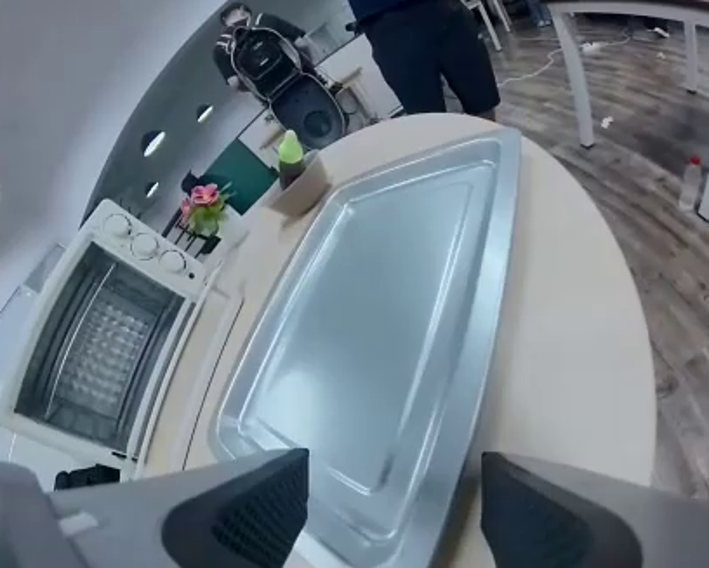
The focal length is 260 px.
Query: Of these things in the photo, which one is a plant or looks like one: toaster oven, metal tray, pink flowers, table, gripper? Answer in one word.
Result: Flowers
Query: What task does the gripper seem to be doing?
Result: It seems to be reaching for something on the round table, perhaps to pick it up or move it.
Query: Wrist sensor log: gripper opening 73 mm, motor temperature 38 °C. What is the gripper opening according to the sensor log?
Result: 73 mm
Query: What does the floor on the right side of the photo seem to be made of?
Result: It seems to be made of wood or wood-look planks.
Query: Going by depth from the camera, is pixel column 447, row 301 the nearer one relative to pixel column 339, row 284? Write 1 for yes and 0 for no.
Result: 1
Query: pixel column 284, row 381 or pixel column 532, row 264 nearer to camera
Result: pixel column 532, row 264
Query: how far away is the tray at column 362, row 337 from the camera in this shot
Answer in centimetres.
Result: 17.4 cm
